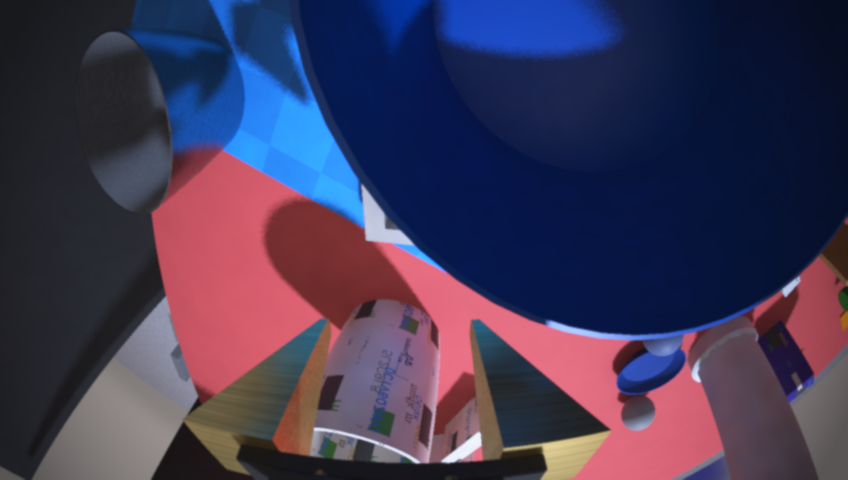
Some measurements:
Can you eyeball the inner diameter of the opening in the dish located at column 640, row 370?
Around 7.7cm

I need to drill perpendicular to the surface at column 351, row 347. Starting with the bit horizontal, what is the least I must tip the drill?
Around 3 degrees

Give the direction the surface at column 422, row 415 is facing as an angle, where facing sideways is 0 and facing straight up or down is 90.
Around 1 degree

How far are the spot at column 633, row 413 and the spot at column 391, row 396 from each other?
Around 28.4cm

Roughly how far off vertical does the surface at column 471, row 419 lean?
Around 0 degrees

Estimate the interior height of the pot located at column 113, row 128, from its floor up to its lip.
Around 8.0cm

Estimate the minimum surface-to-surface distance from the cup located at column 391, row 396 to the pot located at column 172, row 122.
Around 15.6cm

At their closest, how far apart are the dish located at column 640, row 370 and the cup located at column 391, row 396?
Around 17.9cm

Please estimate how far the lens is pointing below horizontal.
Around 57 degrees

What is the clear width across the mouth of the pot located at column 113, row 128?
Around 11.8cm

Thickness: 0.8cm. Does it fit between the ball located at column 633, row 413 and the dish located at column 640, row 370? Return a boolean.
True

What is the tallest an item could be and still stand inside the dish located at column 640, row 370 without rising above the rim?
Around 1.2cm

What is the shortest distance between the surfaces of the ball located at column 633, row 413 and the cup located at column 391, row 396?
Around 23.1cm

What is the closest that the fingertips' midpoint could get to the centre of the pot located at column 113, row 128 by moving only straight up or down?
Around 20.3cm

